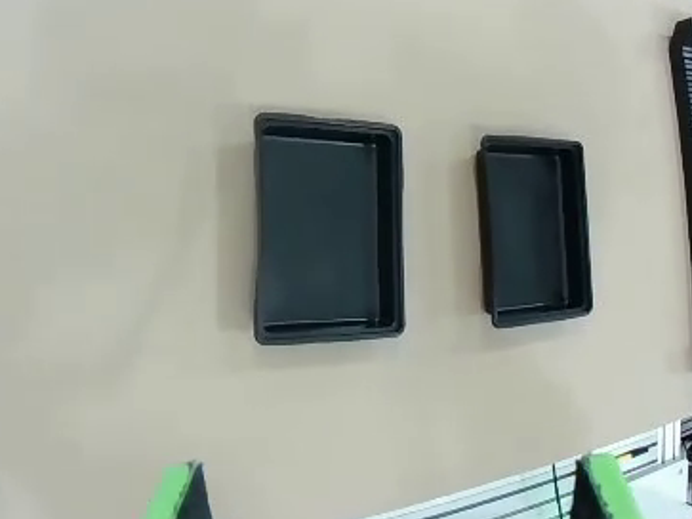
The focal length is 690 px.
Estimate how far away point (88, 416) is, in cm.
50.5
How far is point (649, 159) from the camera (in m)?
0.819
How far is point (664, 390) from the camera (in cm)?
83.0
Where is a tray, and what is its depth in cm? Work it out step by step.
Pixel: (328, 176)
Endpoints: (328, 121), (328, 340)
Apparent size = 340 - 121 = 219 px
Physical size ≈ 18.8 cm
Depth = focal length · physical size / apparent size = 690 · 18.8 / 219 = 59.2 cm
